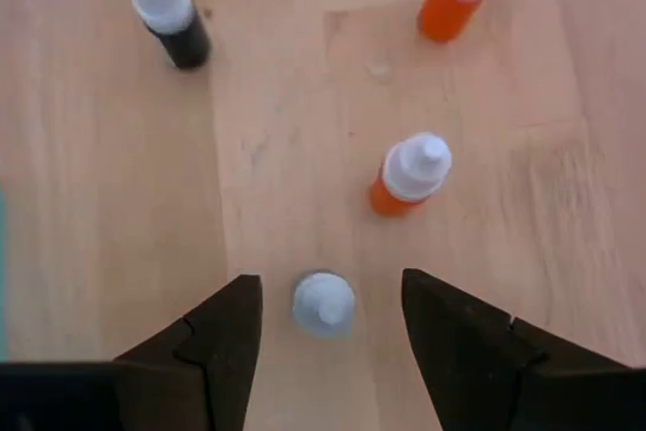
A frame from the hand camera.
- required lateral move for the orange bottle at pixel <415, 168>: right
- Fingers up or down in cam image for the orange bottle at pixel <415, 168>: up
